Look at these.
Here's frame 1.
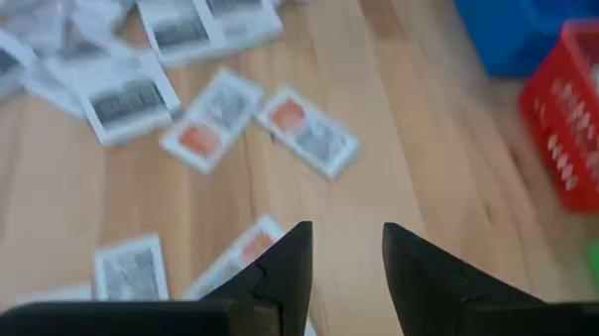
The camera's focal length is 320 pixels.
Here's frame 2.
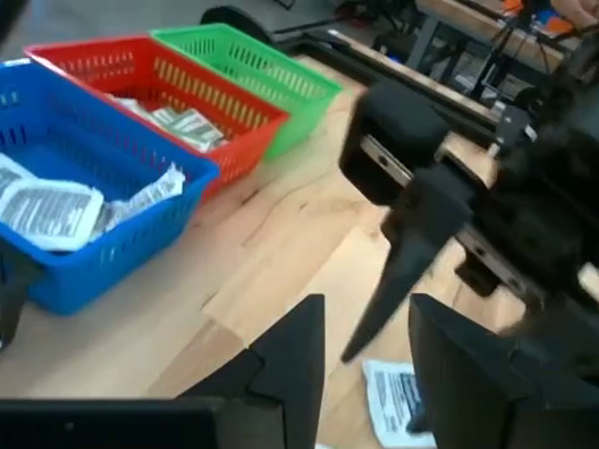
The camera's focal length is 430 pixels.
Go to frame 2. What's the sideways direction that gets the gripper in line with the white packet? right
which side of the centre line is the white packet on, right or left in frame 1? left
